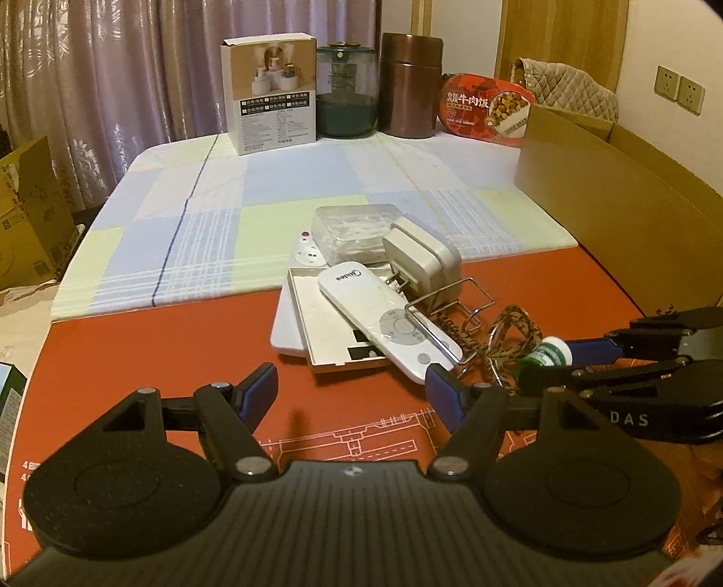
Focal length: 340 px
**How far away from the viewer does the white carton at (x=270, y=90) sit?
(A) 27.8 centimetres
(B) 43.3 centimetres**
(B)

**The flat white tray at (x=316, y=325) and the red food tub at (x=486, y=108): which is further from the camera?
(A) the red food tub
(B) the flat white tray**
(A)

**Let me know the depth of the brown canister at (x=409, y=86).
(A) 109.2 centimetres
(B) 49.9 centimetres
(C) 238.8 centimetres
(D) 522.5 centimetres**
(B)

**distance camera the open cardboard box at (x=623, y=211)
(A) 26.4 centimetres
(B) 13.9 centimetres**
(A)

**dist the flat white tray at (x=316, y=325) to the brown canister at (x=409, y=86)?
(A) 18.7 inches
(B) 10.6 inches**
(A)

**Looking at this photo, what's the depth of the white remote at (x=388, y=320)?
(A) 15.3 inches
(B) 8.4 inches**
(B)

